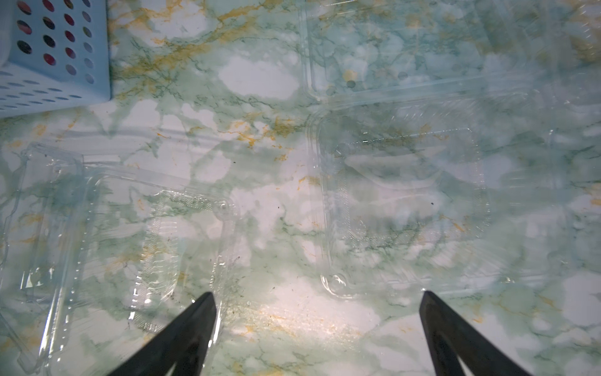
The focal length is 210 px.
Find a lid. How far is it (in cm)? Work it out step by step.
Position in the image: (393, 47)
Edge pixels: (303, 51), (535, 51)
Size in pixels = 535 - 303 = 232 px
True size ≈ 22.5 cm
Depth = focal length * true size / size in pixels = 210 * 22.5 / 232 = 20.4 cm
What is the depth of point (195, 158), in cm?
21.8
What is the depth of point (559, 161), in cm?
19.5
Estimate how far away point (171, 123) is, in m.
0.221
